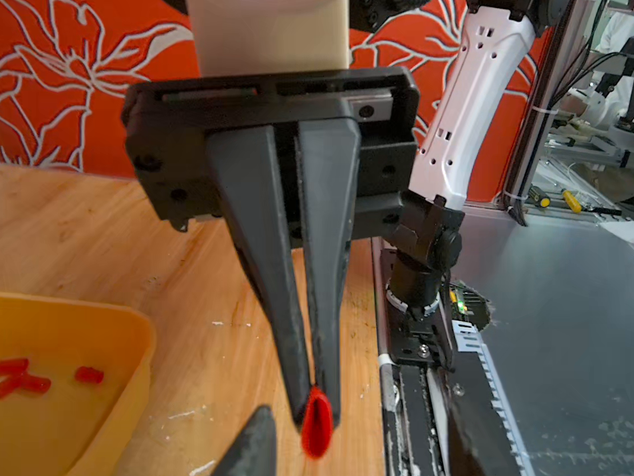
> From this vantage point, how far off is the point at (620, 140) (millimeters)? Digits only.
1090
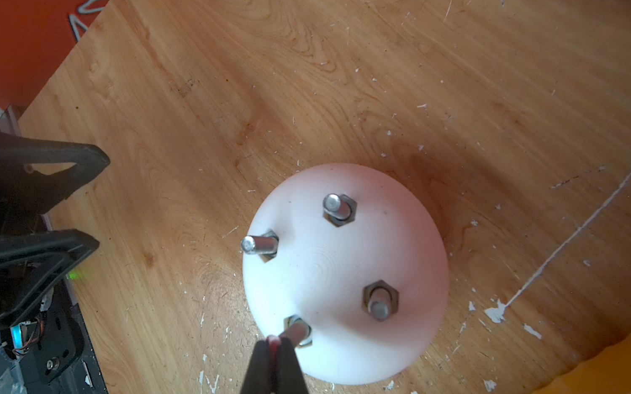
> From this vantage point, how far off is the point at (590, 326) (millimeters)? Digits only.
204
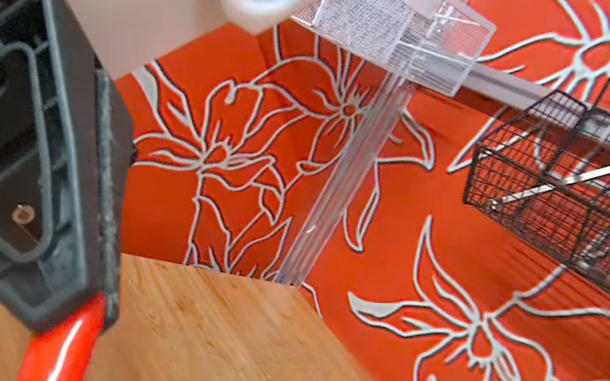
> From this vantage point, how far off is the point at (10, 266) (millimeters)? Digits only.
104
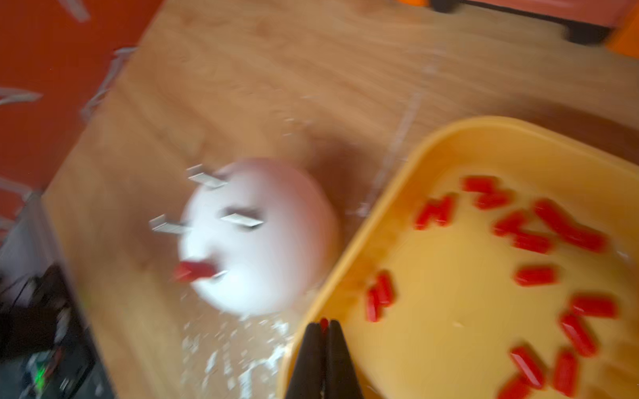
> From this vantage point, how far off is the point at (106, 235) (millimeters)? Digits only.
422
